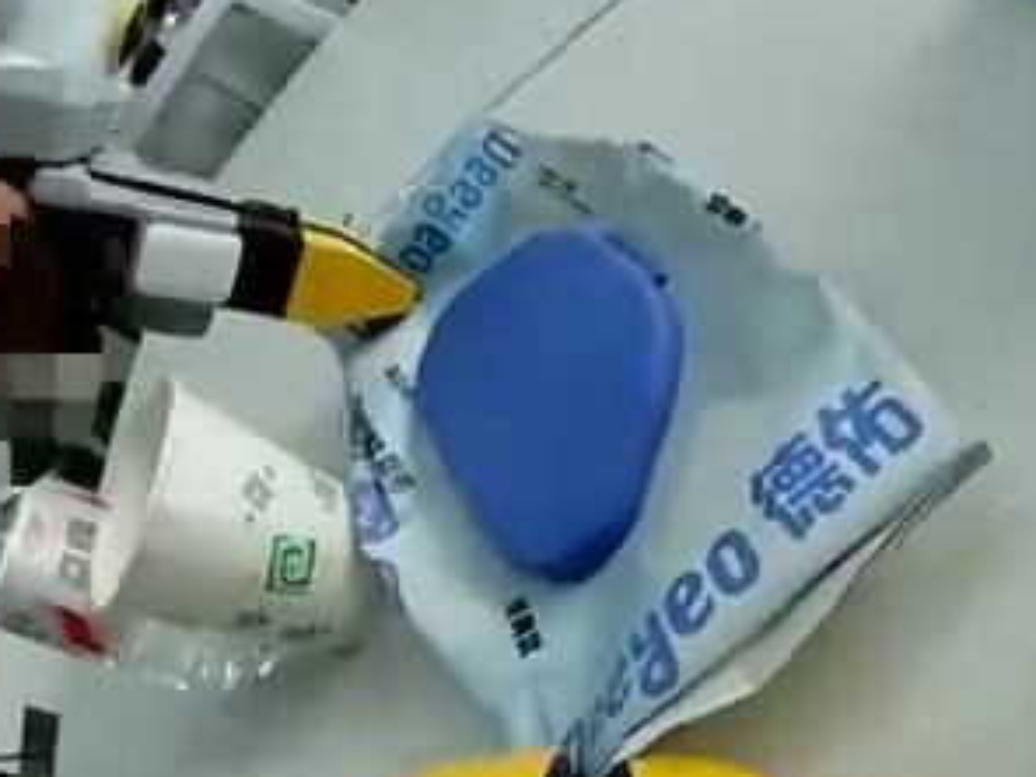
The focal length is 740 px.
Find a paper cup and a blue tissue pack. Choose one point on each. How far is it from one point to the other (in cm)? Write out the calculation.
Paper cup: pixel (225, 533), depth ≈ 20.2 cm
Blue tissue pack: pixel (554, 355), depth ≈ 18.7 cm
Difference across the image ≈ 11.1 cm
Depth difference = 20.2 − 18.7 = 1.5 cm
Total distance = √(difference across the image² + depth difference²) = √(11.1² + 1.5²) = 11.2 cm
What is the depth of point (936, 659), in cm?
12.7
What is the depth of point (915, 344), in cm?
15.5
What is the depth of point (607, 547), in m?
0.159
